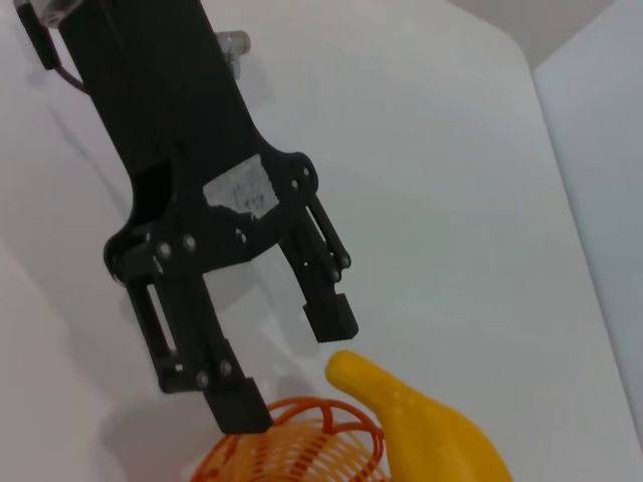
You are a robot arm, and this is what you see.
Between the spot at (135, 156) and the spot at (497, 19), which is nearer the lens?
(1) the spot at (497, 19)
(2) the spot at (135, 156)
2
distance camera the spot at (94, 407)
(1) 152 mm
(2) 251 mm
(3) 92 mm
2
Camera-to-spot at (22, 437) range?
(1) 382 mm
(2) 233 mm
2
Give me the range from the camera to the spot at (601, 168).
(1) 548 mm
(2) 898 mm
1
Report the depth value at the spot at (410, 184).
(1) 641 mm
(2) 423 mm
2
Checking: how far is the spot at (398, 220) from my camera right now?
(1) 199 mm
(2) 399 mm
2
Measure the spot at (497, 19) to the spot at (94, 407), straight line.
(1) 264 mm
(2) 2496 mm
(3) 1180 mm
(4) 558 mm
4
